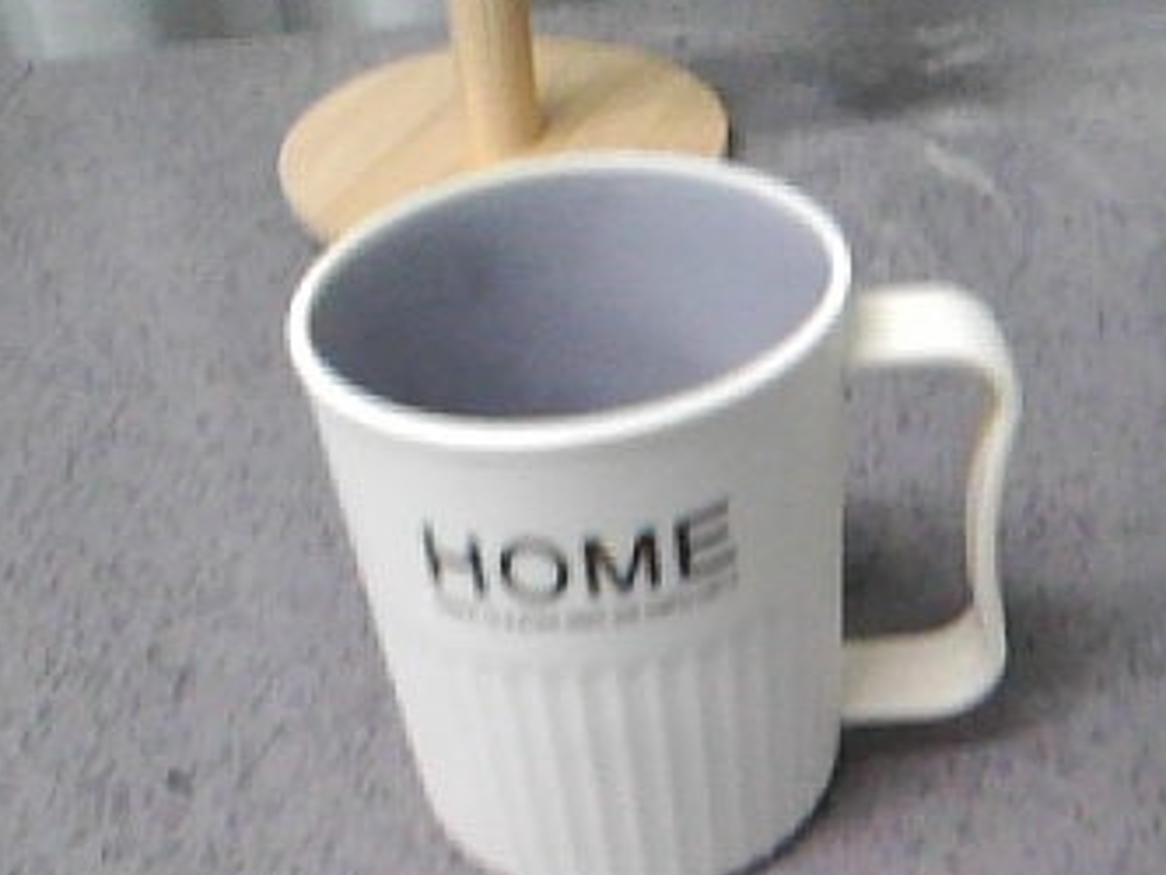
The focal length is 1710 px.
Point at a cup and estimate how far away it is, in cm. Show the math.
Pixel: (579, 365)
Edges: (591, 155), (793, 832)
Span in pixels = sqrt((793 - 591)^2 + (832 - 155)^2) = 706 px
Real span: about 11.5 cm
Distance = focal length * real span / span in pixels = 1710 * 11.5 / 706 = 27.9 cm
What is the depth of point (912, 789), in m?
0.30
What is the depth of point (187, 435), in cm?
41.1
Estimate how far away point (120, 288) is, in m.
0.48
